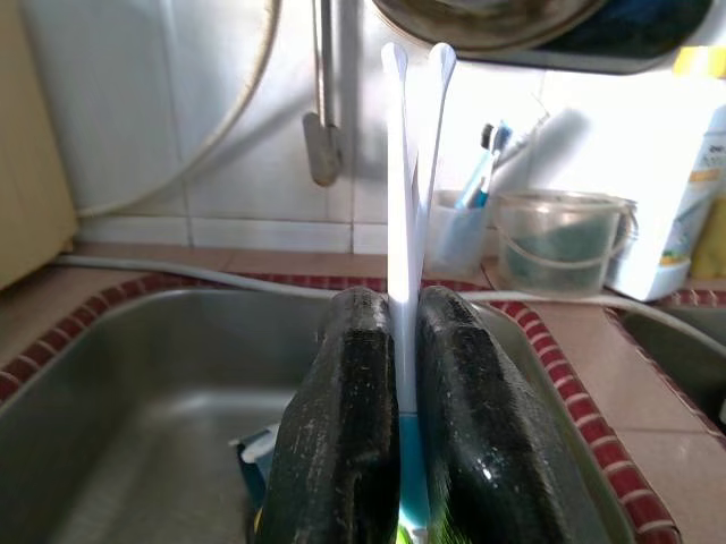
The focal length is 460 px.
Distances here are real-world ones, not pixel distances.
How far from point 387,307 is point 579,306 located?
0.39 meters

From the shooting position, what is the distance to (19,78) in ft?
1.32

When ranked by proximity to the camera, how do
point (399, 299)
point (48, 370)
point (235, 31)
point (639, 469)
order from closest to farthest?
point (399, 299), point (639, 469), point (48, 370), point (235, 31)

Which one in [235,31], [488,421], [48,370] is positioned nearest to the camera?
[488,421]

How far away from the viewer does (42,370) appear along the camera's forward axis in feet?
1.11

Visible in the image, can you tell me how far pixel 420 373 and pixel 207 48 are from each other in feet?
1.51

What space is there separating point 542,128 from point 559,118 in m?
0.02

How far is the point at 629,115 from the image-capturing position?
17.21 inches

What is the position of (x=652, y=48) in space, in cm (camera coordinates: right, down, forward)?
(25.8, -20.0, 39.9)

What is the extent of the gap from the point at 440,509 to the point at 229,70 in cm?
47.1

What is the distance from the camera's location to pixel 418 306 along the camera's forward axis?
9.2cm

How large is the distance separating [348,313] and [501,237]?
37.3 cm

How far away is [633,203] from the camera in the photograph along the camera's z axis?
42.5 centimetres

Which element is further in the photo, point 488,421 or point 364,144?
point 364,144

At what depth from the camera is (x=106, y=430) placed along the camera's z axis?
40.2 centimetres

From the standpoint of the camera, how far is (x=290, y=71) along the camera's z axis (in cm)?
44.7

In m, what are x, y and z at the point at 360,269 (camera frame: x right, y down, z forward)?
(-0.004, -0.003, 0.491)

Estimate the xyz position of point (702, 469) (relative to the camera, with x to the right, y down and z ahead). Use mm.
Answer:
(195, 114, 259)

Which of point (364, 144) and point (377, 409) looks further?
point (364, 144)

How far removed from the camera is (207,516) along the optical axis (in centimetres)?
37.8

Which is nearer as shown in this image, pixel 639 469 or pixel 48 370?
pixel 639 469

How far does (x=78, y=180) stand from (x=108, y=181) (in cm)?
3.2

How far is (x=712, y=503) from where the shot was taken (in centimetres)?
23.8
